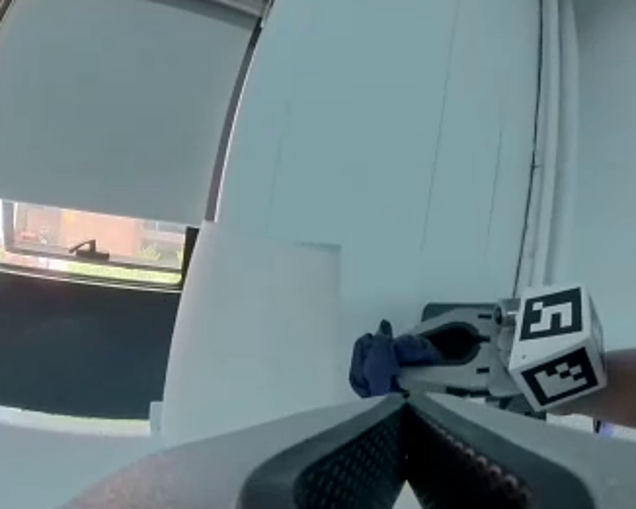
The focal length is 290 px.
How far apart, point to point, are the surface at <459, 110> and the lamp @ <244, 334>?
Close to 0.905m.
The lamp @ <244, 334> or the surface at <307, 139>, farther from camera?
The surface at <307, 139> is the farther one.
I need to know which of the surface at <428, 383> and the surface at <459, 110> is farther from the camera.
It would be the surface at <459, 110>.
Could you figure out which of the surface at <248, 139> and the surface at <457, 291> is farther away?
The surface at <457, 291>, by depth.
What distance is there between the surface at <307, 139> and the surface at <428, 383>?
Around 0.564m.
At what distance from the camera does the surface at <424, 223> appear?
I'd estimate 0.783m.
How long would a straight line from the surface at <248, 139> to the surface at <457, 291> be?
I'd say 0.730m.
